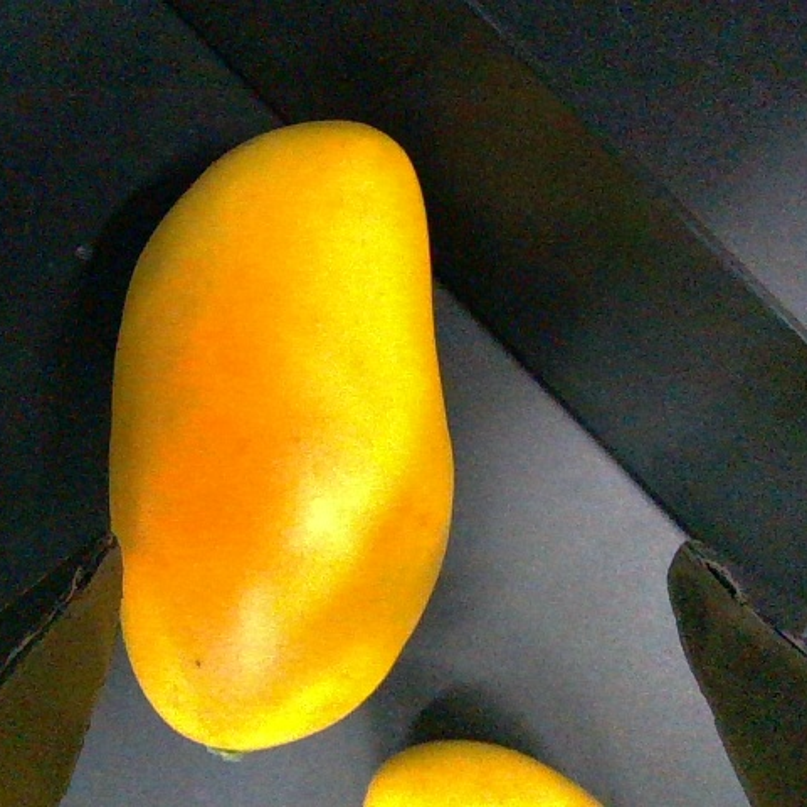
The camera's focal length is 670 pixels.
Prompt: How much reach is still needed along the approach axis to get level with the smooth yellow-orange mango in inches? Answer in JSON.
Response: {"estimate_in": 0.5}

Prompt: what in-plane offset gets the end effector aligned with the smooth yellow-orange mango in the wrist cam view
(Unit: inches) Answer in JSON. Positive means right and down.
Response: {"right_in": -0.7, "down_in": -0.6}

